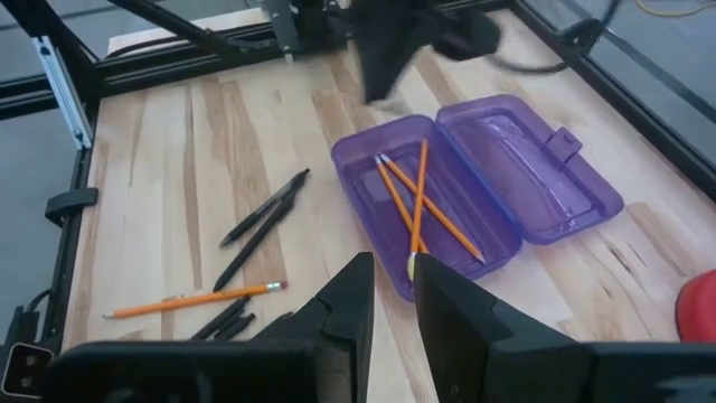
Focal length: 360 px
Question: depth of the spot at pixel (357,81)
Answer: Approximately 22.4 in.

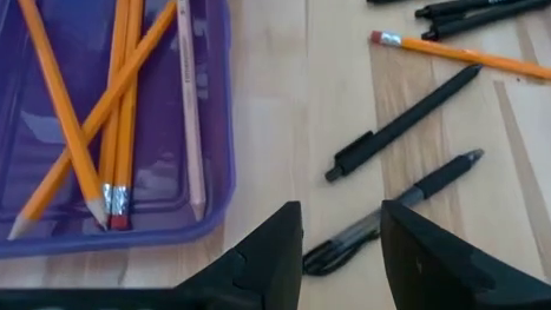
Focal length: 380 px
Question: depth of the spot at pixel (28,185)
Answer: Approximately 7.7 in.

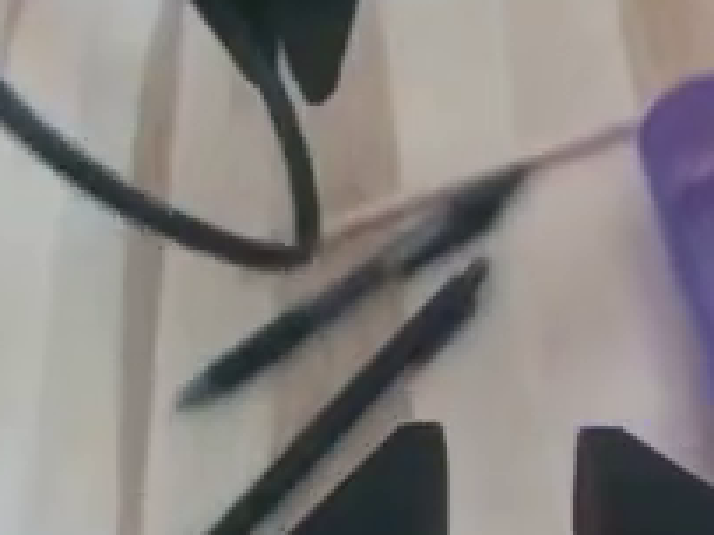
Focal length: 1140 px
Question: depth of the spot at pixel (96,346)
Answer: Approximately 16.2 in.

